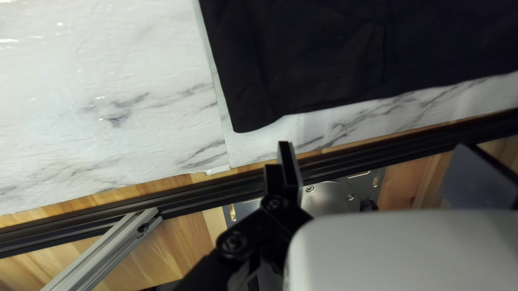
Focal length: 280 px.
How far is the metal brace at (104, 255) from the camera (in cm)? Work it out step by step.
Actual size ≈ 2.6 cm
Opposite edges: (93, 243), (114, 267)
Size in the image = √((114 − 93)² + (267 − 243)²) = 32 px
Depth = focal length × actual size ÷ size in the image = 280 × 2.6 ÷ 32 = 22.8 cm
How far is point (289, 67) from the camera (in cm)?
21.2
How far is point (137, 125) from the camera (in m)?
0.223
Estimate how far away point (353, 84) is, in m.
0.233
